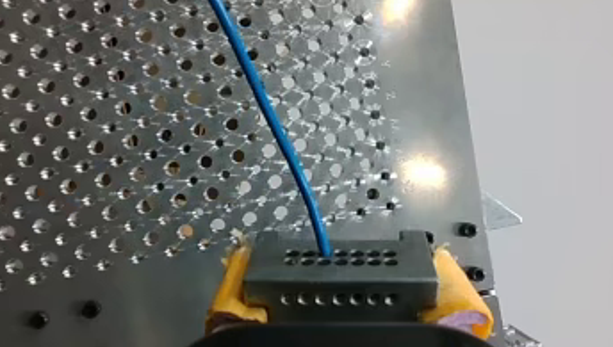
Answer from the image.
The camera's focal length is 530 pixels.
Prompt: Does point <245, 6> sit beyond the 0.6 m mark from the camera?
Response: nope

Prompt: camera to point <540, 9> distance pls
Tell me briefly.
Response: About 0.366 m.

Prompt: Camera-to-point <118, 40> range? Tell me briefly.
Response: Estimated at 0.328 m.

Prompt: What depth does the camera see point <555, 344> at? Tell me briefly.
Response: Maybe 0.386 m.

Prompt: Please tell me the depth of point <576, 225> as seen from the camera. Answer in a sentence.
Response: It's about 0.374 m away.

